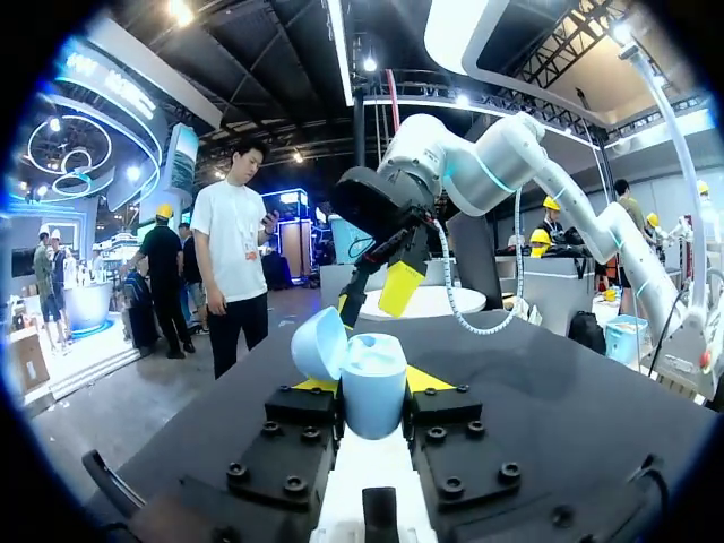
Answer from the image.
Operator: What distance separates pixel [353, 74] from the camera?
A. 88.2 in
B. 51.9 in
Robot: A
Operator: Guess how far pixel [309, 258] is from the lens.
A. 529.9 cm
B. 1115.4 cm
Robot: A
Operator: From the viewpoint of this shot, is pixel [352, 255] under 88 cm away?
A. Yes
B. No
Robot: B
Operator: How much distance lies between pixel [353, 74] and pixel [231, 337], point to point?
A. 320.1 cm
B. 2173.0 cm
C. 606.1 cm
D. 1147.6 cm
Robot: A
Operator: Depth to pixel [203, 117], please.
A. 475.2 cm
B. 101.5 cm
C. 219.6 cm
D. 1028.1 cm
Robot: C
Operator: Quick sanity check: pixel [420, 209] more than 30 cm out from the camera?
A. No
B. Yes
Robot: A
